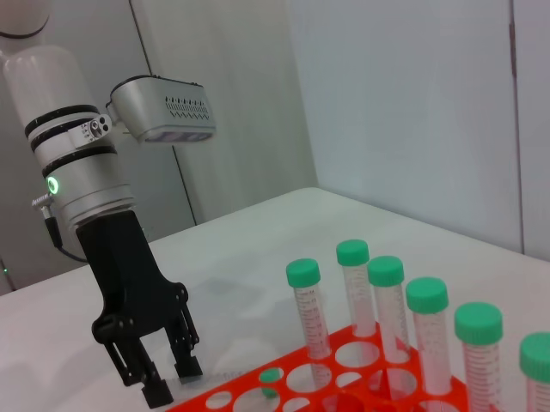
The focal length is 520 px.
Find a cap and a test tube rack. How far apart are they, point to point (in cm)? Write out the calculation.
Cap: at (478, 319), depth ≈ 23.4 cm
Test tube rack: at (357, 396), depth ≈ 31.8 cm
Difference across the image ≈ 7.7 cm
Depth difference = 31.8 - 23.4 = 8.4 cm
Total distance = sqrt(difference across the image^2 + depth difference^2) = sqrt(7.7^2 + 8.4^2) = 11.4 cm
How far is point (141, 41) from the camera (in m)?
2.108
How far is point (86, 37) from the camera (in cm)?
202.0
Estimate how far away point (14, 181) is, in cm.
202.1
